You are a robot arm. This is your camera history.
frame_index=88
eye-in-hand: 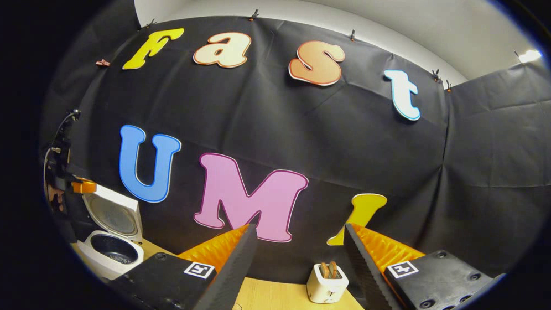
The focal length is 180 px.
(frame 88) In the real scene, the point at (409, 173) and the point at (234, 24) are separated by 1.146 meters, point to point.
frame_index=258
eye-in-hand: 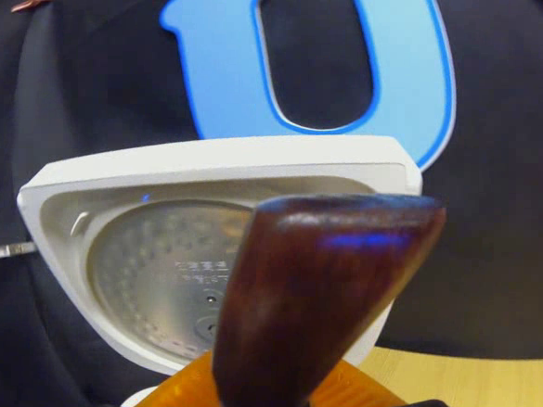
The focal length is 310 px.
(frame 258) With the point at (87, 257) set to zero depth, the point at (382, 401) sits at -0.092 meters.
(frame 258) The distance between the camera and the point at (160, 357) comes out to 0.220 meters.
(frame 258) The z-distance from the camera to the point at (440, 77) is 0.207 meters.
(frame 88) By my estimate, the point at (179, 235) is 0.600 meters from the camera.
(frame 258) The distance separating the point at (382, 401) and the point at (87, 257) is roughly 0.189 meters.
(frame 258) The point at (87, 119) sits 0.470 meters from the camera.
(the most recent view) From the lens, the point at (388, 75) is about 0.232 meters away.
